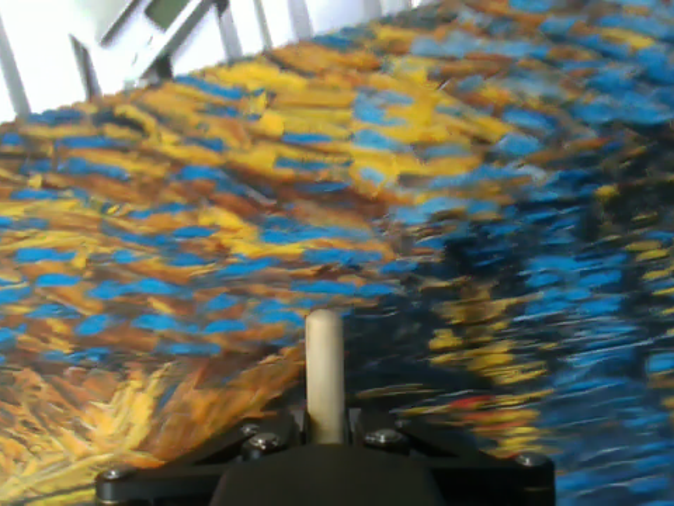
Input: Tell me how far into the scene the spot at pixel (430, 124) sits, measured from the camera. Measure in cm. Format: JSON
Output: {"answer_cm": 35.8}
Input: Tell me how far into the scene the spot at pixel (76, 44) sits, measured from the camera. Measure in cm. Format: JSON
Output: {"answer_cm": 34.7}
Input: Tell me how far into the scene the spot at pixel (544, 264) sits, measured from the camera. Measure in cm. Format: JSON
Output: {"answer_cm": 36.9}
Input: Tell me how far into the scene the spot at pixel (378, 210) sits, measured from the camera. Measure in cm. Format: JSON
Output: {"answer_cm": 36.3}
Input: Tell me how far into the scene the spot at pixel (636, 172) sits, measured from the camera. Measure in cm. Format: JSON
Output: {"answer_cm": 36.4}
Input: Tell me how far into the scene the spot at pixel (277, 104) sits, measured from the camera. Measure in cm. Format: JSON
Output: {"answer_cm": 35.4}
